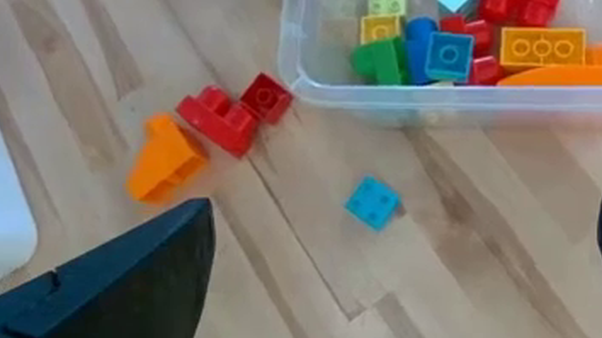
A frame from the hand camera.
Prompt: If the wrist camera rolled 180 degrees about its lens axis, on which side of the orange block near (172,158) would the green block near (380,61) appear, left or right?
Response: Left.

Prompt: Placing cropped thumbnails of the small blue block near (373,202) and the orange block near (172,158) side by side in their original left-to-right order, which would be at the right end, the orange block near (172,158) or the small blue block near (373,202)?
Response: The small blue block.

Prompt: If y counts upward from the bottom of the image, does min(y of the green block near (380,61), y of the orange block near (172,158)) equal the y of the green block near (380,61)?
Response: No.

